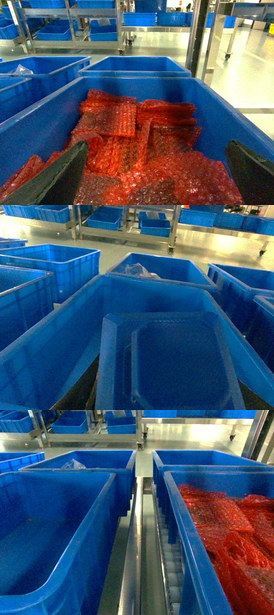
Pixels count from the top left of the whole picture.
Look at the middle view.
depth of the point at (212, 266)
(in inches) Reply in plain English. The camera sees the point at (212, 266) at a depth of 33.8 inches.
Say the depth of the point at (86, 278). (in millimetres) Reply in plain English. The point at (86, 278) is at a depth of 815 millimetres.
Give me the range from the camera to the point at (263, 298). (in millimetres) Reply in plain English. From the lens, the point at (263, 298) is about 471 millimetres away.
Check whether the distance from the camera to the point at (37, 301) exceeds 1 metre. No
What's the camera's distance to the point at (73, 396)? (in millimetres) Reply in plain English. Seen from the camera, the point at (73, 396) lies at a depth of 60 millimetres.
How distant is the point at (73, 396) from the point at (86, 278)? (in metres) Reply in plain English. A string stretched from the point at (86, 278) to the point at (73, 396) would measure 0.812 metres.
